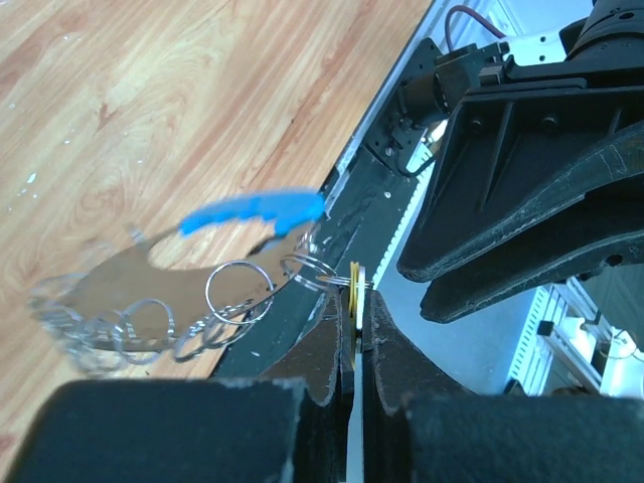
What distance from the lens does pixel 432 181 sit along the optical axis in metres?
0.174

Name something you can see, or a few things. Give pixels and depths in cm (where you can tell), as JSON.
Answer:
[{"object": "keyring", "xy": [143, 287]}, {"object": "keys", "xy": [77, 320]}, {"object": "yellow-headed key", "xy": [359, 284], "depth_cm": 13.8}]

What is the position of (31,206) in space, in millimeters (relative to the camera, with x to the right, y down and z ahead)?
(-220, -26, 350)

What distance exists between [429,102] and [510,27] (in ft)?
1.109

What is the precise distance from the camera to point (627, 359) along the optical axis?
33.95 inches

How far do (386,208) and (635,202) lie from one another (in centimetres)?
38.7

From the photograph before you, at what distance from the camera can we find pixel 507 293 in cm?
17.2

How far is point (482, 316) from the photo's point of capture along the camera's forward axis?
66.4cm

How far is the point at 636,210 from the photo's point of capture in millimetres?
163

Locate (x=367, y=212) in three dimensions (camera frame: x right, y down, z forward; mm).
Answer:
(57, -35, 533)

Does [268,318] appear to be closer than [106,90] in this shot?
No

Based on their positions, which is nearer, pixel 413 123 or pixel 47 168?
pixel 47 168

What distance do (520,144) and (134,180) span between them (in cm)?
32.8

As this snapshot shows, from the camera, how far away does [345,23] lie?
1.710 ft

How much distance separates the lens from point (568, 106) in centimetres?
15.2

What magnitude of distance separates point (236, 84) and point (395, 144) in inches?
8.42

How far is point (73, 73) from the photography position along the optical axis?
14.39 inches

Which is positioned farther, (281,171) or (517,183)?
(281,171)
